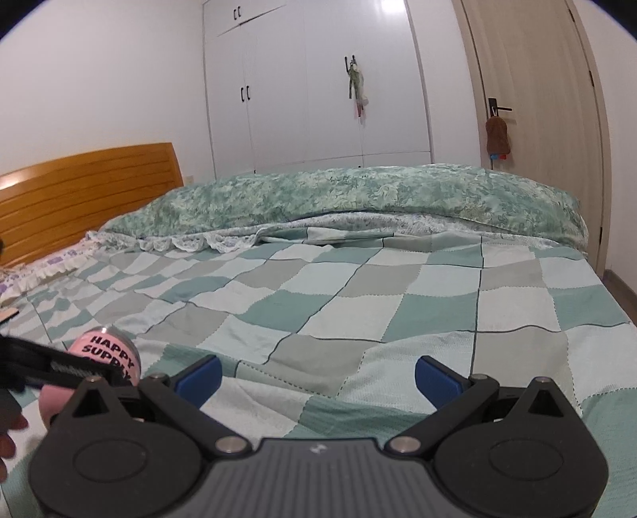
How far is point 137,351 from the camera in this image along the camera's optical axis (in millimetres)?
247

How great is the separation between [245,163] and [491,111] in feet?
5.94

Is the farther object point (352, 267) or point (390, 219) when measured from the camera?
point (390, 219)

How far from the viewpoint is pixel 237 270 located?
1.841 feet

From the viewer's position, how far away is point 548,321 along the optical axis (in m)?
0.24

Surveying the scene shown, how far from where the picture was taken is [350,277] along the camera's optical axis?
1.516ft

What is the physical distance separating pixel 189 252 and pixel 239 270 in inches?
12.00

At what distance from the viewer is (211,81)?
6.469 ft

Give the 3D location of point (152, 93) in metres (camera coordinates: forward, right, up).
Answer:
(1.584, -1.252, 1.449)

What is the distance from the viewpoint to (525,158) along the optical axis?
1.32 m

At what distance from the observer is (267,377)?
0.816ft

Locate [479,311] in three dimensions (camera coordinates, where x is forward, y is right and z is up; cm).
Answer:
(29.6, 17.6, -2.6)

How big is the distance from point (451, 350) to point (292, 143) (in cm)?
202.1

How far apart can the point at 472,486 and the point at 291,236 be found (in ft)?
2.23

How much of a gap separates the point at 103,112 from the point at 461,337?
220.6cm

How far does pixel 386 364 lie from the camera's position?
0.25 m

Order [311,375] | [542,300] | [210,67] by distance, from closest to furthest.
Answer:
[311,375]
[542,300]
[210,67]

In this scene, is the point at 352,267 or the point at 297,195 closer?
the point at 352,267

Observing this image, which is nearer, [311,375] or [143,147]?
[311,375]

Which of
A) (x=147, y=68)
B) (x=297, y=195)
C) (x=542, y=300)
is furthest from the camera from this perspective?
(x=147, y=68)

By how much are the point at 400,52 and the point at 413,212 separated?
1533 millimetres

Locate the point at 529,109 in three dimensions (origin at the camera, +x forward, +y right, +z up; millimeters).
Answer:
(1177, 1229, 1050)

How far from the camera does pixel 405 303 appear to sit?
35.9cm
